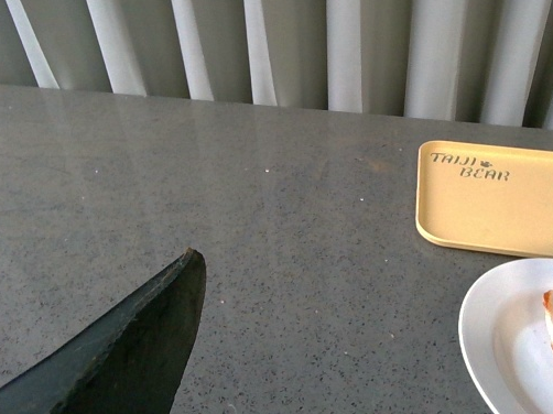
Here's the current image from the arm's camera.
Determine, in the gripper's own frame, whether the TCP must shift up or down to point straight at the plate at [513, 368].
down
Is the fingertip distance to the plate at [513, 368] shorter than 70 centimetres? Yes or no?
yes
